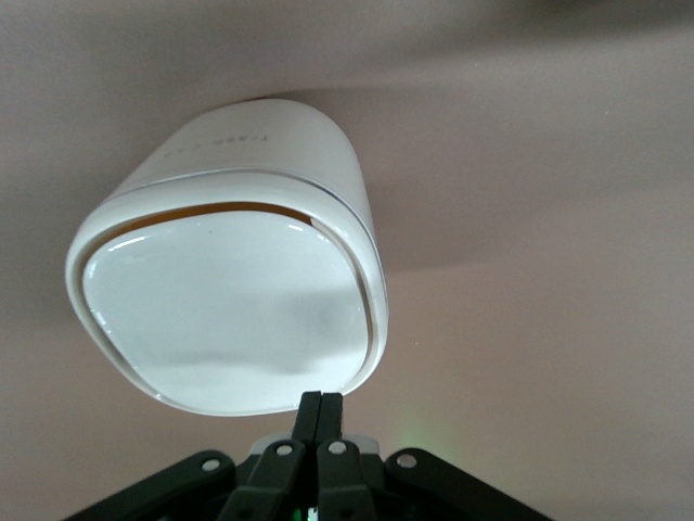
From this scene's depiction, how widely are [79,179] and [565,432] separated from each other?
56.3 centimetres

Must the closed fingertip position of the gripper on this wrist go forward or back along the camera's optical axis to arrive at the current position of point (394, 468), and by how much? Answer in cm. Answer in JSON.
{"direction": "back", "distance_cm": 5.2}

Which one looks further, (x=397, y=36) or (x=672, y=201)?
(x=672, y=201)

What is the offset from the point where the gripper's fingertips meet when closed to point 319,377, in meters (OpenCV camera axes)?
(-0.006, 0.003, 0.047)

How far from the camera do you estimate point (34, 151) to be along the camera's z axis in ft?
0.913

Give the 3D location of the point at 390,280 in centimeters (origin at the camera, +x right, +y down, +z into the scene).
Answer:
(3.3, 1.6, 35.4)

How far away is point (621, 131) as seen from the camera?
0.925ft

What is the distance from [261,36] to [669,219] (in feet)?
1.077

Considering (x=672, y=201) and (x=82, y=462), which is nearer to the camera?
(x=672, y=201)

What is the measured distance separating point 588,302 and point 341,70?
294 mm

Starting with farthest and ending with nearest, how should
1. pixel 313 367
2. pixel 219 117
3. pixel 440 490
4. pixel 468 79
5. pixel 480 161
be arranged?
1. pixel 480 161
2. pixel 468 79
3. pixel 219 117
4. pixel 313 367
5. pixel 440 490

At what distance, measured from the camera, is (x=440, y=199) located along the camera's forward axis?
30.9 centimetres

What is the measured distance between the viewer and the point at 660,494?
60.6 cm

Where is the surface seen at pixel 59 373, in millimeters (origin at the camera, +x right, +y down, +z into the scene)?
(-291, 112, 412)

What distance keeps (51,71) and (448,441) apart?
51.4 centimetres

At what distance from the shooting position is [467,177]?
0.299 meters

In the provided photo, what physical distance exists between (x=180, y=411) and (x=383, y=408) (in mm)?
222

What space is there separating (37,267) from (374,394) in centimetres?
33.0

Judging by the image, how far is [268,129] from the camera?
7.96 inches

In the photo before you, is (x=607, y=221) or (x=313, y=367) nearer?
(x=313, y=367)

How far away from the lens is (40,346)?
389mm

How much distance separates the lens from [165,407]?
1.475 ft

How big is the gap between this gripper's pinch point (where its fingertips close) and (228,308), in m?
0.057

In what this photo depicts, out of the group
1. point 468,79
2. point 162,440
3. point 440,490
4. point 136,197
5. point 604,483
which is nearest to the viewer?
point 440,490

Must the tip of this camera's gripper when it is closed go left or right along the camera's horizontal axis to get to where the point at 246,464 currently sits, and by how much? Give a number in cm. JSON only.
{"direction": "left", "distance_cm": 1.7}

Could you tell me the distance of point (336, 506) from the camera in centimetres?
7.9

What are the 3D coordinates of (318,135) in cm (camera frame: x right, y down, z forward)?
(-1.8, -6.7, 22.1)
